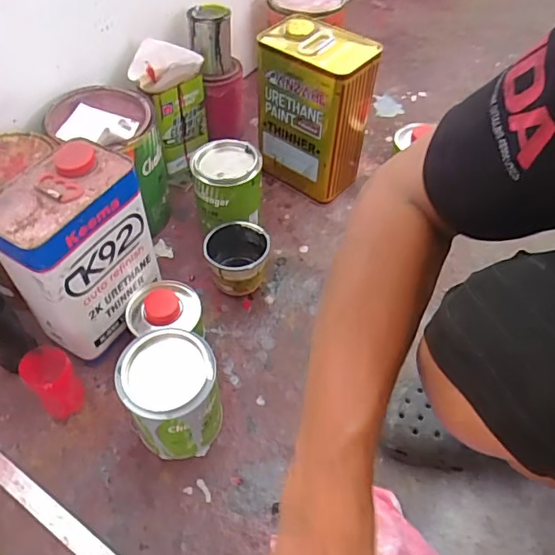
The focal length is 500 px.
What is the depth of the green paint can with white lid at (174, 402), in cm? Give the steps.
Edges: (168, 328), (168, 460)
Real size ≈ 15.5 cm
Apparent size = 460 − 328 = 132 px
Distance from the camera = focal length × real size / apparent size = 500 × 15.5 / 132 = 58.7 cm
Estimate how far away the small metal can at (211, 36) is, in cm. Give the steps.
Edges: (208, 3), (209, 78)
Real size ≈ 13.0 cm
Apparent size = √((209 − 208)² + (78 − 3)²) = 75 px
Distance from the camera = focal length × real size / apparent size = 500 × 13.0 / 75 = 86.7 cm
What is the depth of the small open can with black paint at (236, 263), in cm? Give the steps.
Edges: (236, 220), (236, 296)
Real size ≈ 11.4 cm
Apparent size = 296 − 220 = 76 px
Distance from the camera = focal length × real size / apparent size = 500 × 11.4 / 76 = 75.0 cm
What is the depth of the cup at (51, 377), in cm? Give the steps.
Edges: (33, 349), (77, 413)
Real size ≈ 9.8 cm
Apparent size = √((77 − 33)² + (413 − 349)²) = 78 px
Distance from the camera = focal length × real size / apparent size = 500 × 9.8 / 78 = 62.8 cm
